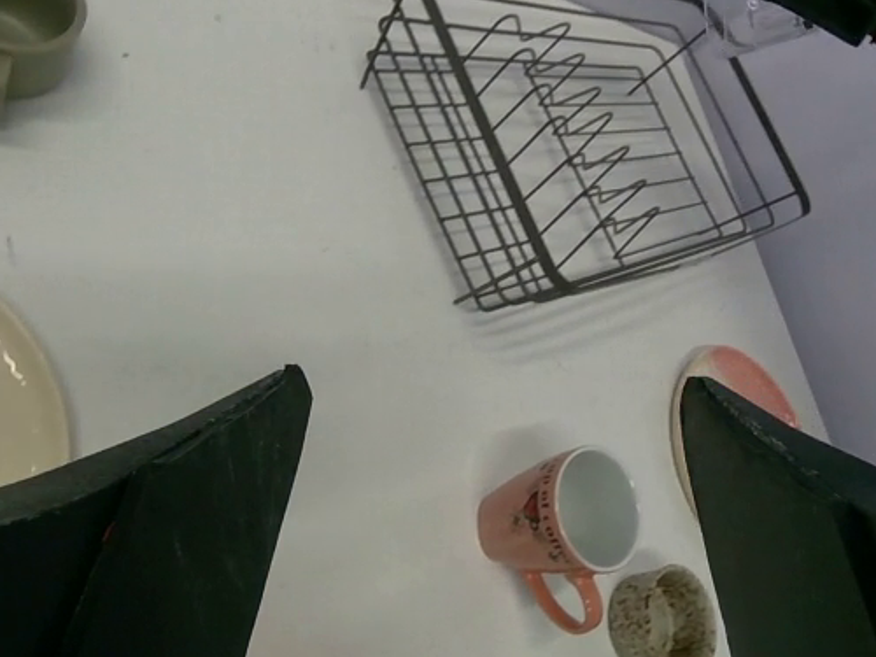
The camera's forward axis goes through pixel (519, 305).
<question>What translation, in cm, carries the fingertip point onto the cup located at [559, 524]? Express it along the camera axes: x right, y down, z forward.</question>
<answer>(2.7, 9.8, 21.2)</answer>
